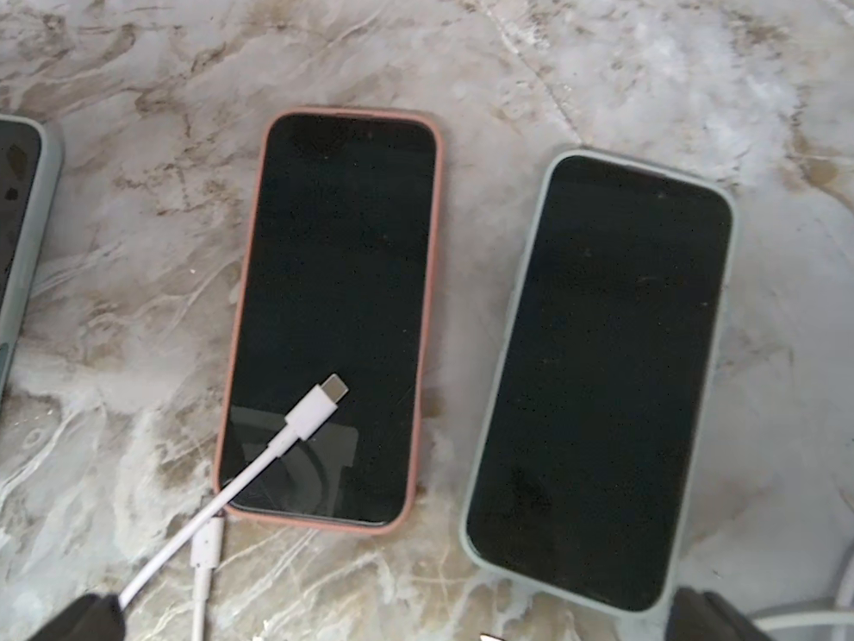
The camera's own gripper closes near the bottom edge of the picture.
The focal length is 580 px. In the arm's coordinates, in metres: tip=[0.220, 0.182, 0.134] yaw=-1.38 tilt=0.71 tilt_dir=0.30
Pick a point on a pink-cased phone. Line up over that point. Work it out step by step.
Pink-cased phone: at (308, 109)
Going straight down, the gripper lands at: (434, 526)
Error right in the image: about -0.051 m
Error up in the image: about 0.149 m
Image right, in the arm's axes = (cos(yaw), sin(yaw)) = (cos(-1.38), sin(-1.38)) = (0.190, -0.982)
Image up, in the arm's axes = (-sin(yaw), cos(yaw)) = (0.982, 0.190)
Move = error right * image right + error up * image up = -0.051 * (0.190, -0.982) + 0.149 * (0.982, 0.190) = (0.137, 0.078) m
Goal = tip + move = (0.220, 0.182) + (0.137, 0.078) = (0.357, 0.260) m
Length of the move = sqrt(0.137^2 + 0.078^2) = 0.158 m
Already lined up (within 0.02 m)? 0.158 >= 0.02, so no
